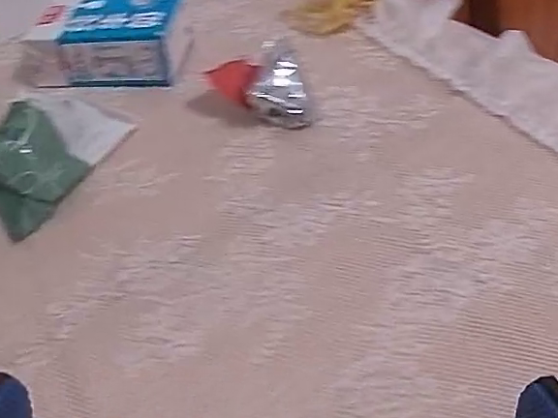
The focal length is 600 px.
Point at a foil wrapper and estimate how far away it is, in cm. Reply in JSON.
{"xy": [279, 93], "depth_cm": 33.6}
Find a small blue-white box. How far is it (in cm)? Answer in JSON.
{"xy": [112, 37], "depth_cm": 36.2}
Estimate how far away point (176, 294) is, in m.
0.277
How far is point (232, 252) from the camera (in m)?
0.293
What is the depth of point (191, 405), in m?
0.238
